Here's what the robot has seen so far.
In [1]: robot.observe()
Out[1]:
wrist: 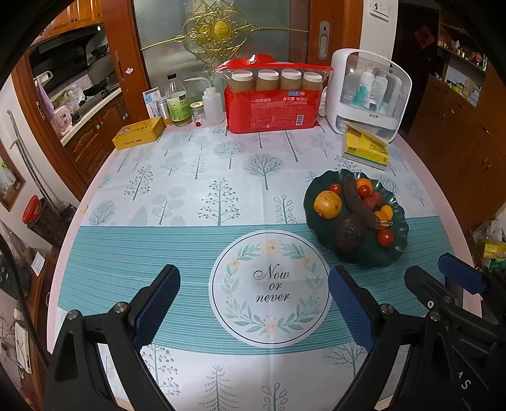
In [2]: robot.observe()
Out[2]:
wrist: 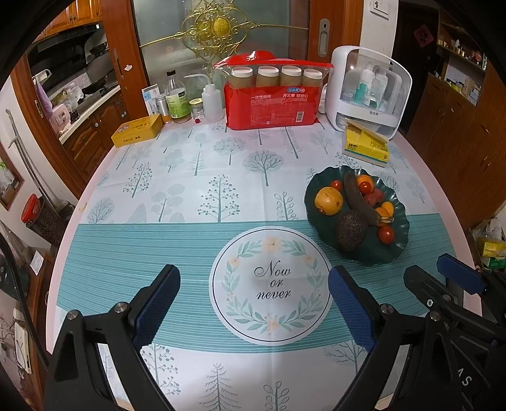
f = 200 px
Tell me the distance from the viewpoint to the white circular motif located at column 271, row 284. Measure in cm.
29.0cm.
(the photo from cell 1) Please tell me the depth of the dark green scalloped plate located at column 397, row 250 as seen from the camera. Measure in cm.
29.1cm.
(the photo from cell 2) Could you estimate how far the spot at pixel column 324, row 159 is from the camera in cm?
46.0cm.
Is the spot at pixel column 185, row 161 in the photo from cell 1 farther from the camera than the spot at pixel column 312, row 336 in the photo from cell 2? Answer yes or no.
Yes.
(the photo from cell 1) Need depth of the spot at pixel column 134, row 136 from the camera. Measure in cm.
53.2cm.
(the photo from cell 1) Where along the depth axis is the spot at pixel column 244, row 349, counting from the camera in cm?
23.5cm.
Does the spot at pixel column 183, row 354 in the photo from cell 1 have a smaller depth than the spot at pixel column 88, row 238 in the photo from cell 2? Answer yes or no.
Yes.
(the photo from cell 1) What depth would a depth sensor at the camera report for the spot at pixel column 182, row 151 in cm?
51.1cm.
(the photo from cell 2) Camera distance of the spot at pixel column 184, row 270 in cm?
30.6cm.
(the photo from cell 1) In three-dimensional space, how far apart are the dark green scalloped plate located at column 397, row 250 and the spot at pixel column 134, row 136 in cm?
79.0cm.
